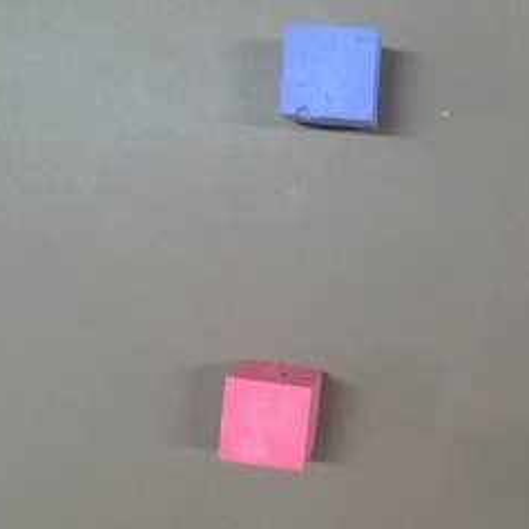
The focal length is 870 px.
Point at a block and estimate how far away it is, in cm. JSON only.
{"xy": [331, 61], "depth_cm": 56.1}
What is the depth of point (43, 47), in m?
0.629
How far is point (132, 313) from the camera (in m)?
0.647
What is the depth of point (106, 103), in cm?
63.1
